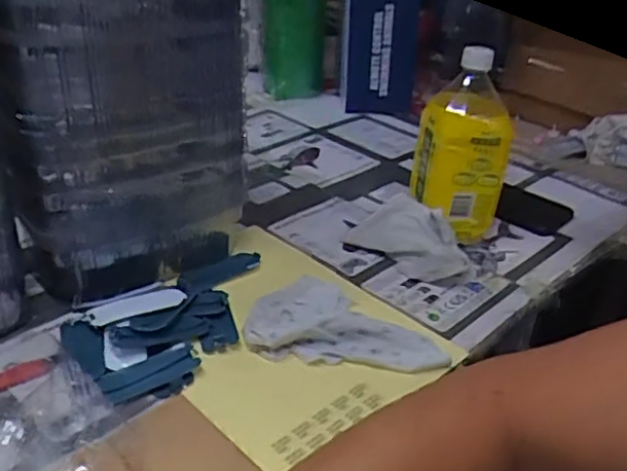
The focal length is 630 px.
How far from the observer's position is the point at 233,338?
52.9 centimetres

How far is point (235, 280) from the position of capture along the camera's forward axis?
62.0 cm

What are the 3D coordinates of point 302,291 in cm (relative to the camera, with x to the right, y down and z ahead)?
(-1.0, 5.3, 59.5)

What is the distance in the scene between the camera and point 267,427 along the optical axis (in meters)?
0.454

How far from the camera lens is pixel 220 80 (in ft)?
1.782

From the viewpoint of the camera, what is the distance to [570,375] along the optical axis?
1.168 feet

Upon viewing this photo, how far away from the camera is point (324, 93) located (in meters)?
1.112

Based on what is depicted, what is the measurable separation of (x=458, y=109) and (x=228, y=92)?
0.251 metres

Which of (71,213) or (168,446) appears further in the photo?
(71,213)

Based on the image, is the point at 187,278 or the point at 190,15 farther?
the point at 187,278

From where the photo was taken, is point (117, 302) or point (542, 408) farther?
point (117, 302)

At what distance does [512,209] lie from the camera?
745mm

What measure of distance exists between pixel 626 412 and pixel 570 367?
38 millimetres

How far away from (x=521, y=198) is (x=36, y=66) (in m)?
0.565

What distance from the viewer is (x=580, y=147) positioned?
96.2 cm

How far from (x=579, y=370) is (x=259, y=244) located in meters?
0.378

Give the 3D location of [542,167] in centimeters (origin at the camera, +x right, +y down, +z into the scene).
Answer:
(33.3, -9.9, 91.5)

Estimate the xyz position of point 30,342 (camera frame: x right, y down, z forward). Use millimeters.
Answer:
(-238, 90, 529)

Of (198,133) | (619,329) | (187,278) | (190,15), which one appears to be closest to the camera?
(619,329)

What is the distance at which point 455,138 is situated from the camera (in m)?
0.630

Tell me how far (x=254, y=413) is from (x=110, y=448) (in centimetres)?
10.3

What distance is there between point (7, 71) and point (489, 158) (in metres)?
0.449

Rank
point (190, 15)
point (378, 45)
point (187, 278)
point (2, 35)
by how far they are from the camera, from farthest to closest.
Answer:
point (378, 45)
point (187, 278)
point (190, 15)
point (2, 35)
